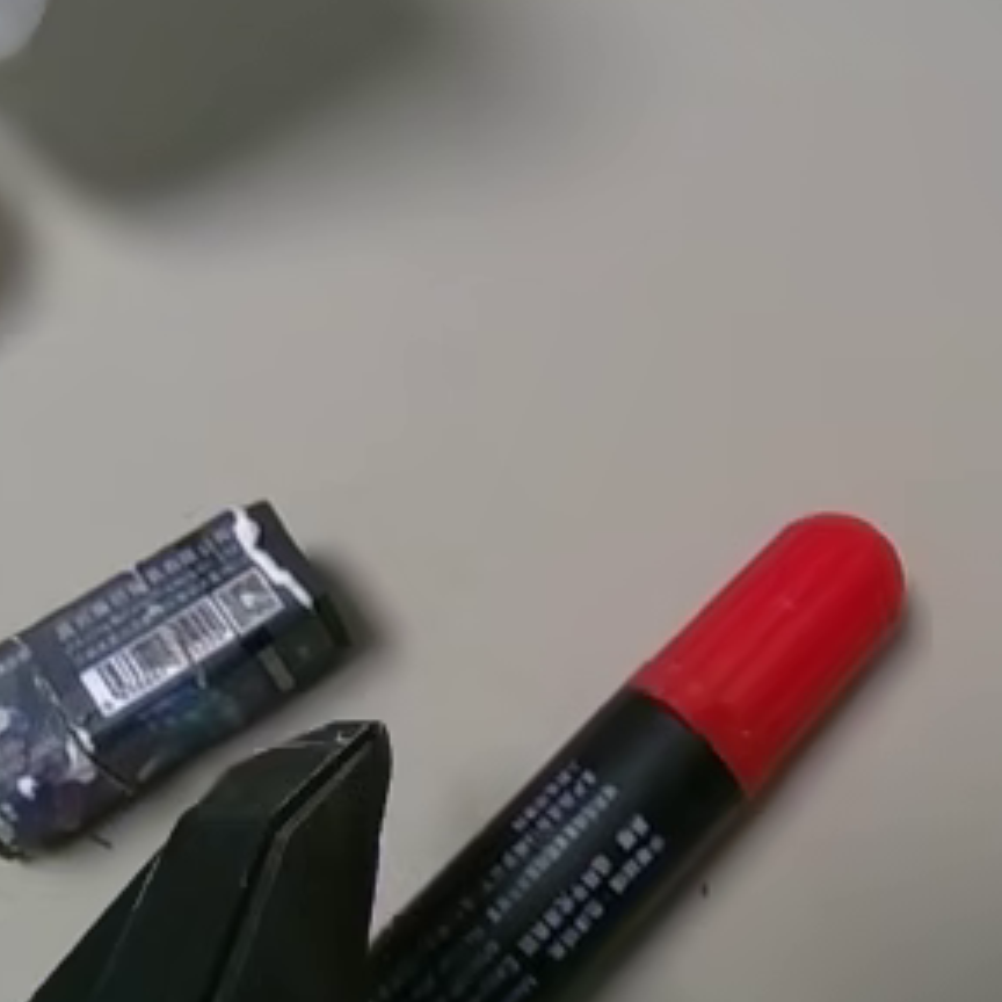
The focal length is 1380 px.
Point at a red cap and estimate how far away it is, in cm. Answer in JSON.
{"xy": [781, 655], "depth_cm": 14.3}
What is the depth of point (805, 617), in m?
0.145
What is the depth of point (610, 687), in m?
0.153
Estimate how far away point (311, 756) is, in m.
0.110
